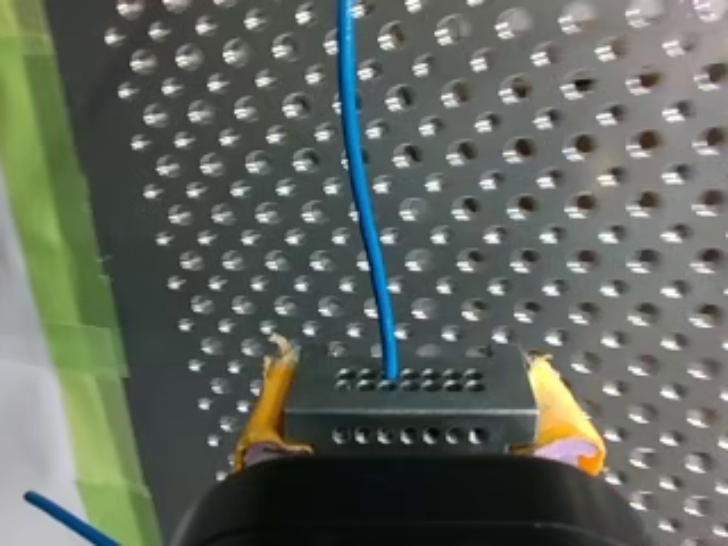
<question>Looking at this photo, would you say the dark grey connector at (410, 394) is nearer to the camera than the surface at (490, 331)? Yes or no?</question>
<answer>Yes.</answer>
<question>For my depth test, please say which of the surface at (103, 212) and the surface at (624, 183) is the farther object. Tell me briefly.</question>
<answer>The surface at (103, 212) sits farther back.</answer>
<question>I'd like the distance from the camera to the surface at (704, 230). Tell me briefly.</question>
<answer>Roughly 0.223 m from the viewpoint.</answer>
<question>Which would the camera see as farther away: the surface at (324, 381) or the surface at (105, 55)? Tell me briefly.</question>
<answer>My answer is the surface at (105, 55).</answer>
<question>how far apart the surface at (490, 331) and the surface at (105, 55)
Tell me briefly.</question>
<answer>About 0.182 m apart.</answer>
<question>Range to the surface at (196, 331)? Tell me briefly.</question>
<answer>It's roughly 0.306 m from the lens.</answer>
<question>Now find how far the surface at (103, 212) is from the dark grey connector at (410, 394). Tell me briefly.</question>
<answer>I'd say 0.223 m.</answer>
